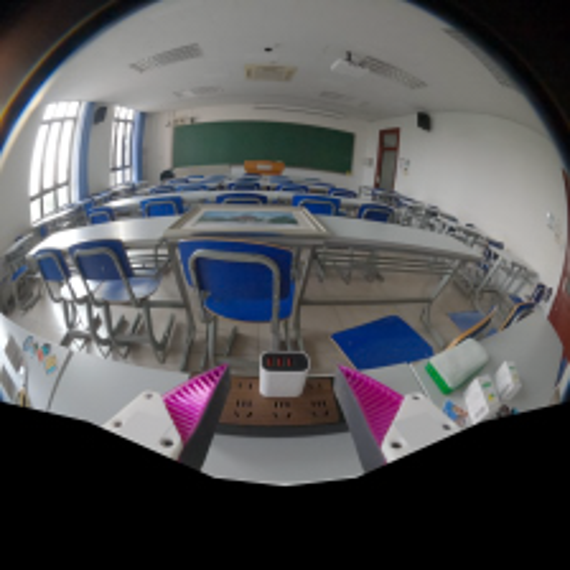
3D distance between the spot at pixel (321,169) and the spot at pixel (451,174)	3.971 m
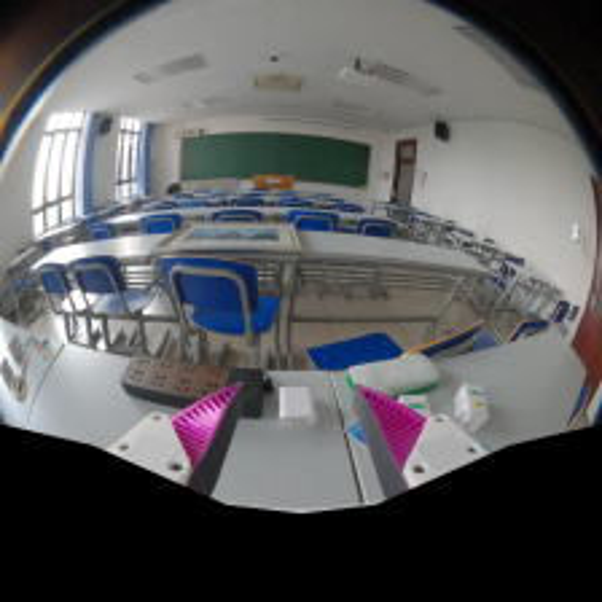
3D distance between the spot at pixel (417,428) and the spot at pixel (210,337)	1.591 m
